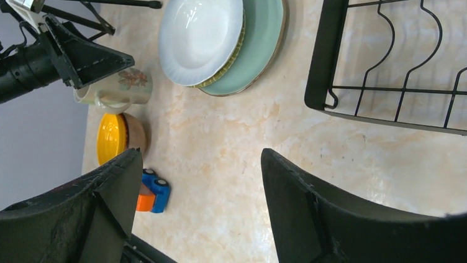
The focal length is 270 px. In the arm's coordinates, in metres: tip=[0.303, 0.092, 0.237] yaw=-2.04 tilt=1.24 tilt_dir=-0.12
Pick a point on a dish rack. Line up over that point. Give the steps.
Dish rack: pixel (381, 84)
Spot straight below the gripper: (342, 165)
Error right in the image ≈ 0.051 m
Error up in the image ≈ 0.083 m
Image right, in the arm's axes = (cos(yaw), sin(yaw)) = (cos(-2.04), sin(-2.04)) = (-0.452, -0.892)
Image up, in the arm's axes = (-sin(yaw), cos(yaw)) = (0.892, -0.452)
Move = error right * image right + error up * image up = 0.051 * (-0.452, -0.892) + 0.083 * (0.892, -0.452) = (0.051, -0.083) m
Goal = tip + move = (0.303, 0.092) + (0.051, -0.083) = (0.354, 0.009) m
Distance to move = sqrt(0.051^2 + (-0.083)^2) = 0.097 m
Lined up before moving (within 0.02 m)? 0.097 >= 0.02, so no
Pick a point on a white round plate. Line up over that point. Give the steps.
White round plate: pixel (200, 29)
Spot straight below the gripper: (342, 165)
Error right in the image ≈ -0.191 m
Error up in the image ≈ 0.231 m
Image right, in the arm's axes = (cos(yaw), sin(yaw)) = (cos(-2.04), sin(-2.04)) = (-0.452, -0.892)
Image up, in the arm's axes = (-sin(yaw), cos(yaw)) = (0.892, -0.452)
Move = error right * image right + error up * image up = -0.191 * (-0.452, -0.892) + 0.231 * (0.892, -0.452) = (0.292, 0.066) m
Goal = tip + move = (0.303, 0.092) + (0.292, 0.066) = (0.595, 0.158) m
Distance to move = sqrt(0.292^2 + 0.066^2) = 0.299 m
Lined up before moving (within 0.02 m)? 0.299 >= 0.02, so no
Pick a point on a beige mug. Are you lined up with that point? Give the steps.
Beige mug: pixel (123, 89)
Spot straight below the gripper: (342, 165)
Error right in the image ≈ -0.383 m
Error up in the image ≈ 0.162 m
Image right, in the arm's axes = (cos(yaw), sin(yaw)) = (cos(-2.04), sin(-2.04)) = (-0.452, -0.892)
Image up, in the arm's axes = (-sin(yaw), cos(yaw)) = (0.892, -0.452)
Move = error right * image right + error up * image up = -0.383 * (-0.452, -0.892) + 0.162 * (0.892, -0.452) = (0.318, 0.268) m
Goal = tip + move = (0.303, 0.092) + (0.318, 0.268) = (0.621, 0.360) m
Distance to move = sqrt(0.318^2 + 0.268^2) = 0.416 m
Lined up (within 0.02 m)? 0.416 >= 0.02, so no
